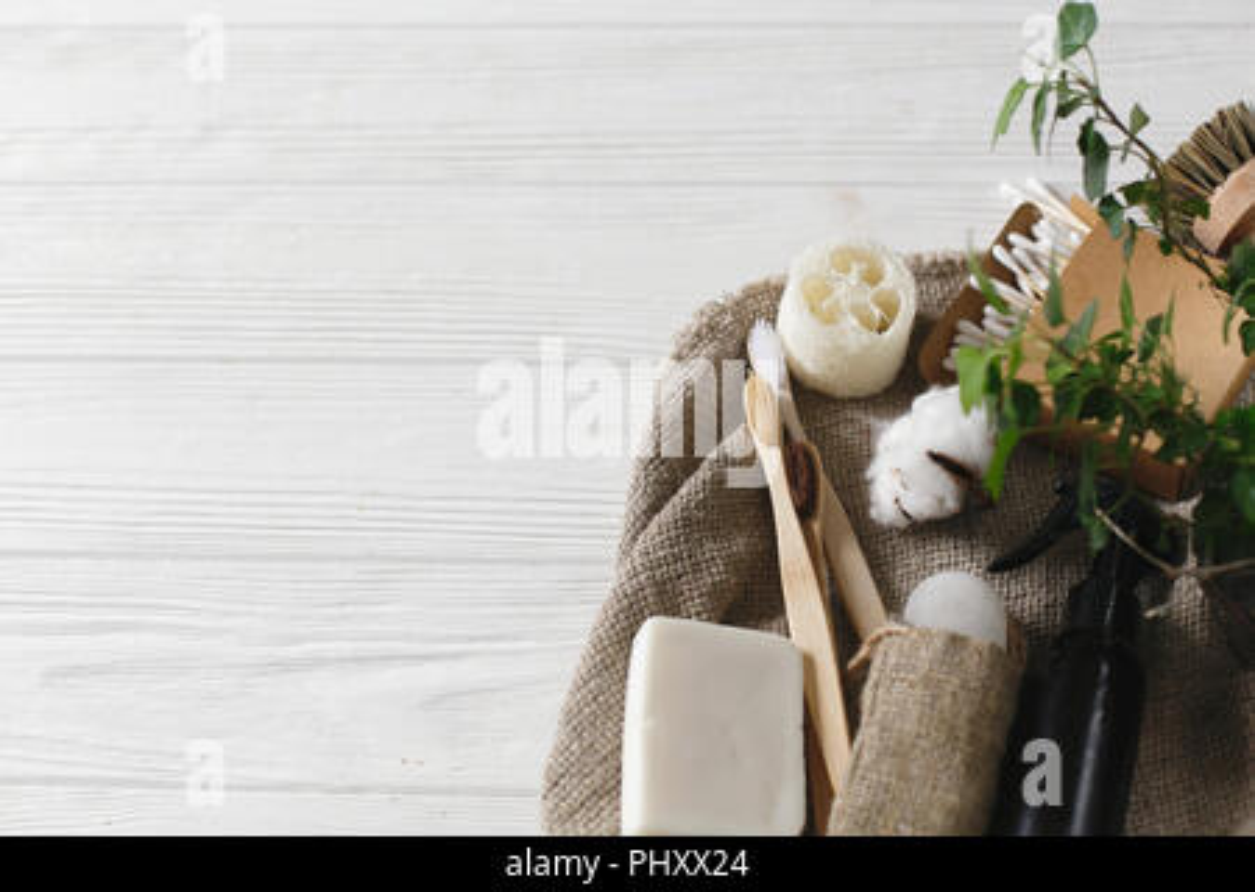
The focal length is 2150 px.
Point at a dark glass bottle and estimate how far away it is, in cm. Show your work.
Pixel: (1080, 714)
Endpoints: (1050, 834), (1125, 547)
Apparent size = √((1125 − 1050)² + (834 − 547)²) = 297 px
Actual size ≈ 11.8 cm
Distance from the camera = focal length × actual size ÷ apparent size = 2150 × 11.8 ÷ 297 = 85.4 cm
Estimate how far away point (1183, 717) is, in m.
0.89
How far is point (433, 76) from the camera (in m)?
1.27
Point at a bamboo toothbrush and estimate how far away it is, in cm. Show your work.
Pixel: (801, 586)
Endpoints: (751, 374), (835, 787)
Apparent size = √((835 − 751)² + (787 − 374)²) = 421 px
Actual size ≈ 17.9 cm
Distance from the camera = focal length × actual size ÷ apparent size = 2150 × 17.9 ÷ 421 = 91.4 cm
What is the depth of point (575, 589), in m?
1.09
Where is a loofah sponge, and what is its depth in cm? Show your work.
Pixel: (846, 316)
Endpoints: (838, 394), (854, 243)
Apparent size = √((854 − 838)² + (394 − 243)²) = 152 px
Actual size ≈ 6.7 cm
Distance from the camera = focal length × actual size ÷ apparent size = 2150 × 6.7 ÷ 152 = 94.8 cm
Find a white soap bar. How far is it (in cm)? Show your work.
Pixel: (712, 734)
Endpoints: (704, 623), (720, 834)
Apparent size = √((720 − 704)² + (834 − 623)²) = 212 px
Actual size ≈ 8.5 cm
Distance from the camera = focal length × actual size ÷ apparent size = 2150 × 8.5 ÷ 212 = 86.2 cm
